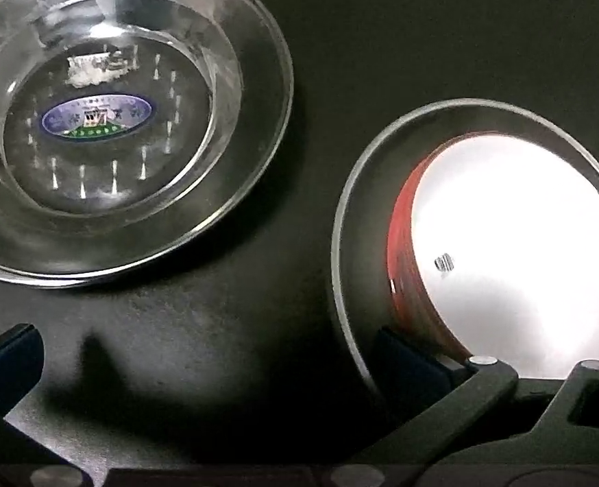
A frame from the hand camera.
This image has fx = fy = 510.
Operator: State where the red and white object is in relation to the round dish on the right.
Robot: The red and white object is inside the round dish on the right.
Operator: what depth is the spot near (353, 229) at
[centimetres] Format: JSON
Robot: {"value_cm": 14.5}
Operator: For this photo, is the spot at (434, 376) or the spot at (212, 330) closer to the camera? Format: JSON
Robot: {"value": "spot at (434, 376)"}
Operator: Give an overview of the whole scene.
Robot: Two round dishes sit on a dark surface, and the one at the upper left is clear with an oval blue and green label. The one on the right holds a round red and white object. Dark gripper parts show along the bottom edge.
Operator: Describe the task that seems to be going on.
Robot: The gripper seems to be placing a red and white object into a round dish, or picking it up from there.
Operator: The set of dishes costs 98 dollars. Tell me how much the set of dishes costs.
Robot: 98 dollars
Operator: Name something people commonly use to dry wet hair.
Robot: A towel
